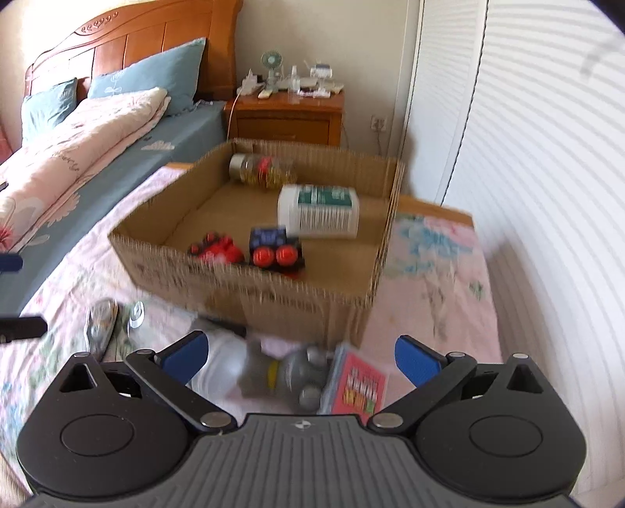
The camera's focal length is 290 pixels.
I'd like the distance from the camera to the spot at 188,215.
Around 35.5 centimeters
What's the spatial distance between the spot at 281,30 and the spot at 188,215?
Around 127.8 centimeters
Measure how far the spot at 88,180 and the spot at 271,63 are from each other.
Around 90.5 centimeters
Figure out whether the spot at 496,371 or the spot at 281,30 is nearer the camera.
The spot at 496,371
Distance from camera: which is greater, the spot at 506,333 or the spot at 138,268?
The spot at 506,333
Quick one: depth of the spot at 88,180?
Around 66.9 centimeters
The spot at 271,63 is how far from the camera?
Around 105.6 centimeters
